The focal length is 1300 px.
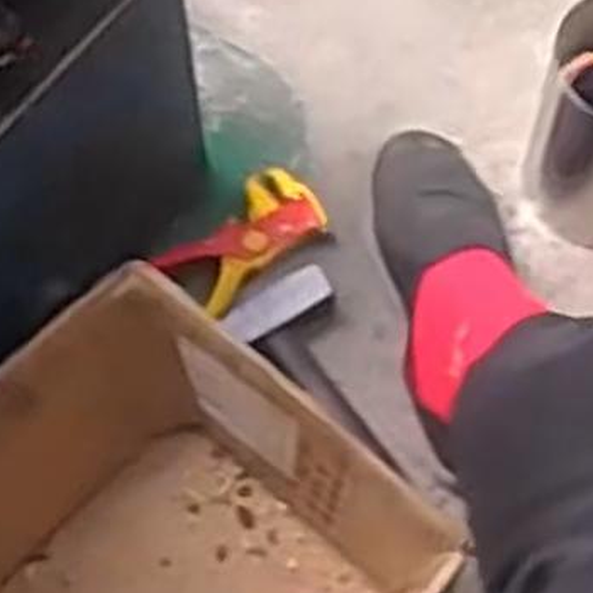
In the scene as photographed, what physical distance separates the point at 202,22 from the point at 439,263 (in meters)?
0.35

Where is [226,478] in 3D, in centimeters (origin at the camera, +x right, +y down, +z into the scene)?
(-5.0, 12.9, 91.7)

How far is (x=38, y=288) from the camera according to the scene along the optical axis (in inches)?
34.84

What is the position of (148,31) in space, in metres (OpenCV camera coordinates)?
(-0.094, -0.168, 0.839)

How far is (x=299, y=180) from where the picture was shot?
1029 mm

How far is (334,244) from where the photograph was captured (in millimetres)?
1020

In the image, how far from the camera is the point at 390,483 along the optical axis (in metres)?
0.78

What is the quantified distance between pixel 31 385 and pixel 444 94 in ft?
1.51

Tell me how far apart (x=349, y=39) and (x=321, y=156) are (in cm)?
12.5

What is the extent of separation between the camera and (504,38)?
112.3 cm

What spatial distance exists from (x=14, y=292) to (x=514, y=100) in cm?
46.0

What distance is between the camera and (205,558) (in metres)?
0.89

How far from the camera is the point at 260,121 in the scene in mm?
1074

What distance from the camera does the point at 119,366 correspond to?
2.832 feet

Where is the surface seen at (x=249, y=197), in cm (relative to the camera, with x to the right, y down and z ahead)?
(-3.7, -7.7, 102.8)

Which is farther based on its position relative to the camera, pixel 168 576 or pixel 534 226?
pixel 534 226

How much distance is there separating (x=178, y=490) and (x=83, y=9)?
0.33 meters

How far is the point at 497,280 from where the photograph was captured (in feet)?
3.01

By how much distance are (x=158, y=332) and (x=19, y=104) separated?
0.18 m
